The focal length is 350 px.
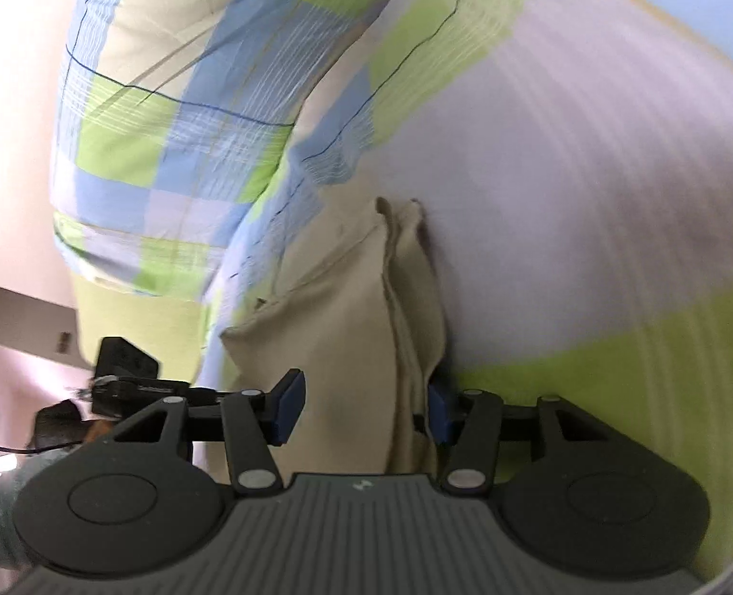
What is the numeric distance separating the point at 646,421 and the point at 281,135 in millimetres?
506

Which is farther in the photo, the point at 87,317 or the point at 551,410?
the point at 87,317

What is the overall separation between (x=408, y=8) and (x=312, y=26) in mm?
169

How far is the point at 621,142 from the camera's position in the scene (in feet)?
0.266

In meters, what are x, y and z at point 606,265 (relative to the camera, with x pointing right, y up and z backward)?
(0.073, 0.009, -0.088)

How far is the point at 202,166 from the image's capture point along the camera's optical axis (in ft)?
1.576

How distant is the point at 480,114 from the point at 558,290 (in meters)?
0.088

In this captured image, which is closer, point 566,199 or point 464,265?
point 566,199

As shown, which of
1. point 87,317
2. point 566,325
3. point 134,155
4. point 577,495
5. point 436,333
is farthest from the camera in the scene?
point 87,317

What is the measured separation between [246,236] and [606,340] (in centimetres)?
50.9

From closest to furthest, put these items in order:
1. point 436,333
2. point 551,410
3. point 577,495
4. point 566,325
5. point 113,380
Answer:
point 577,495 < point 551,410 < point 566,325 < point 436,333 < point 113,380

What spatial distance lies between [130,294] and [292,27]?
72.1cm

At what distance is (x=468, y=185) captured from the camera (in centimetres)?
14.1

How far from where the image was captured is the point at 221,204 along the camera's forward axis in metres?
0.558

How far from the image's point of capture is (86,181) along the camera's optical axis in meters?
0.450

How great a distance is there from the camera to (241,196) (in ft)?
1.793

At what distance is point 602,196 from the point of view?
0.089m

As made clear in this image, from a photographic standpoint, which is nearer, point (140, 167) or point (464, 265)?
point (464, 265)

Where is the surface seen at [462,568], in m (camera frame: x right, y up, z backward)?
(0.013, -0.037, -0.036)

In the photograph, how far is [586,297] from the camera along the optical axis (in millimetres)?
94

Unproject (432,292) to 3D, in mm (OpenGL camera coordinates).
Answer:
(27, 2, -140)

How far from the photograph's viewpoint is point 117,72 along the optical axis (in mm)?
308

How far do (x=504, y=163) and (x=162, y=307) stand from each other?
2.865ft
